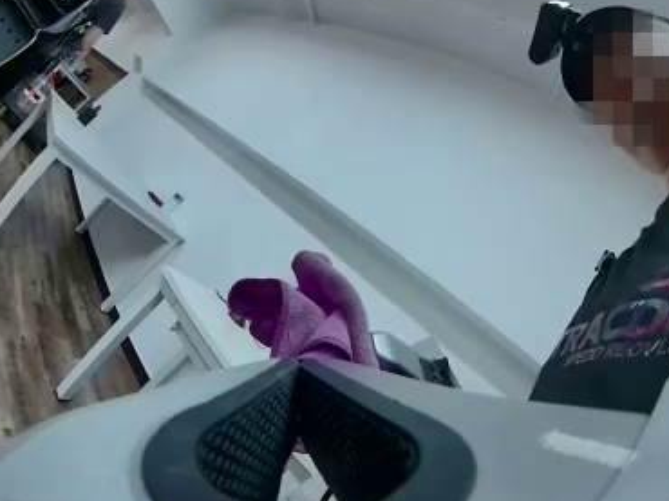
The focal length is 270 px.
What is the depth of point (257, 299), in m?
0.17
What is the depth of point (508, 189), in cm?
112.6
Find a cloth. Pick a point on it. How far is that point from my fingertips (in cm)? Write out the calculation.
Where the fingertips would meet: pixel (313, 354), depth ≈ 11.0 cm
Cloth: pixel (319, 319), depth ≈ 15.5 cm
Forward = object depth − fingertip depth = 15.5 − 11.0 = 4.5 cm
Right of the fingertips ≈ 0.6 cm
Down from the fingertips ≈ 0.0 cm
Distance = √(forward² + right² + down²) = √(4.5² + 0.6² + 0.0²) = 4.5 cm
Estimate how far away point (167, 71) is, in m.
2.62
